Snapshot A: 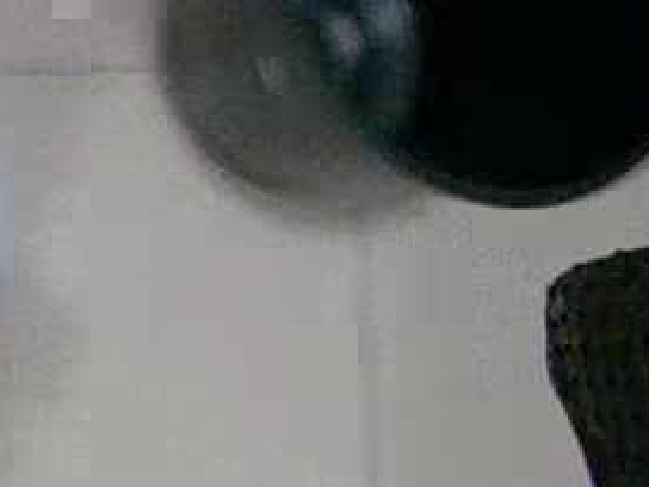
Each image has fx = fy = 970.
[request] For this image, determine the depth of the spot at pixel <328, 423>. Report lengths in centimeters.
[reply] Estimated at 70.9 centimeters.
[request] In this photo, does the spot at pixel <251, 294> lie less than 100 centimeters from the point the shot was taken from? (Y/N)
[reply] Y
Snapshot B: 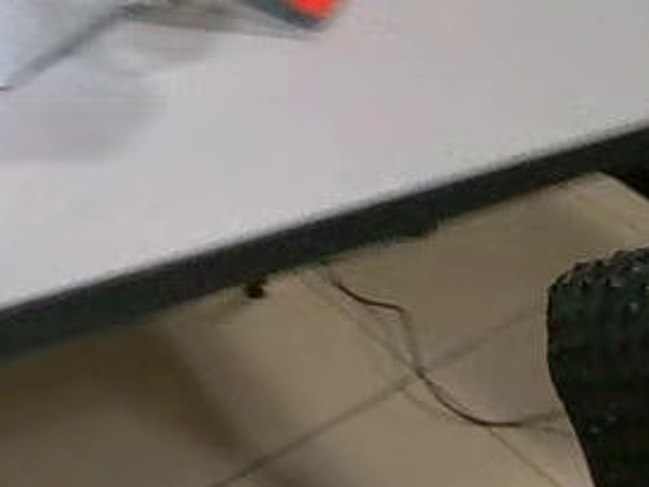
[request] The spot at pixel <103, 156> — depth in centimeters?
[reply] It's about 25.1 centimeters away.
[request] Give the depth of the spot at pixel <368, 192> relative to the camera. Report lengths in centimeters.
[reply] About 25.9 centimeters.
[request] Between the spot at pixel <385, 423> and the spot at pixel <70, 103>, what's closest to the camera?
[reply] Looks like the spot at pixel <70, 103>.
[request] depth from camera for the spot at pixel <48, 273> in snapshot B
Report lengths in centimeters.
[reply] Somewhere near 21.0 centimeters.
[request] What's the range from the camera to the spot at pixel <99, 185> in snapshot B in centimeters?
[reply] Maybe 24.1 centimeters.
